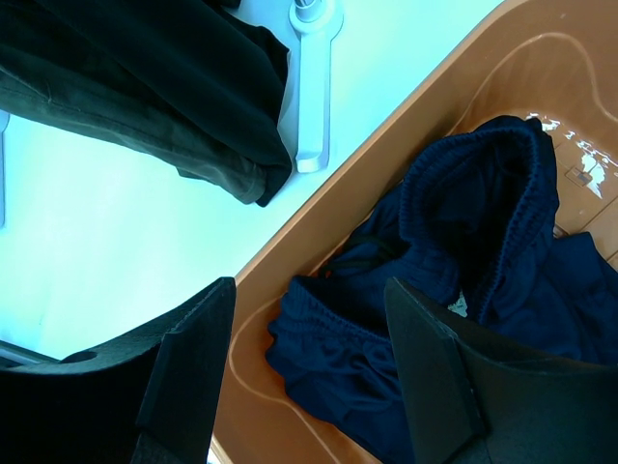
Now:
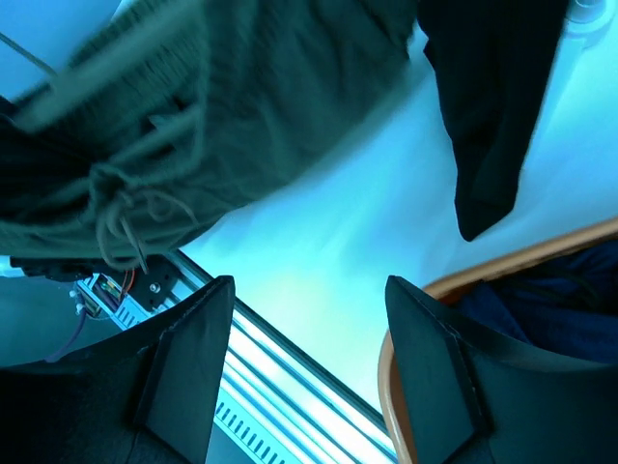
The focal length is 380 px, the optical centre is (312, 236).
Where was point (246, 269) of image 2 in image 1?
hidden
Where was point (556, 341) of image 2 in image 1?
[373, 303]
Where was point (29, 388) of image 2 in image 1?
on the gripper
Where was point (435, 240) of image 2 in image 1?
hidden
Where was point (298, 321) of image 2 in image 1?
hidden
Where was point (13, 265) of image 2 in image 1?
out of view
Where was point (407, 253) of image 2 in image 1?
hidden
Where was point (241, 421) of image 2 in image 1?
out of view
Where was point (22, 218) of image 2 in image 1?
out of view
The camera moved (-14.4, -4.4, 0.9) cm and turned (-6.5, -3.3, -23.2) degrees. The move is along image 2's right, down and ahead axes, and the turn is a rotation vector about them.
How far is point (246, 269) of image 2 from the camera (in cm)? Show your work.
Same point in image 1: hidden, so can't triangulate
Estimated depth: about 47.8 cm
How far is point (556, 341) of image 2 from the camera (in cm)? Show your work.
Same point in image 1: (373, 303)
Lens distortion: small
Without the rotation = (373, 303) rotated by (6.5, 3.3, 23.2) degrees = (371, 283)
Disparity in x = 371 - 556 = -185 px
Pixels from centre = 371 - 312 = 59 px
Depth = (focal length * move right - pixels from centre * move ahead) / disparity = (380 * (-14.4) - 59 * 0.9) / (-185) = (-5472 - 53.1) / (-185) = -5525.1 / (-185) = 29.9 cm
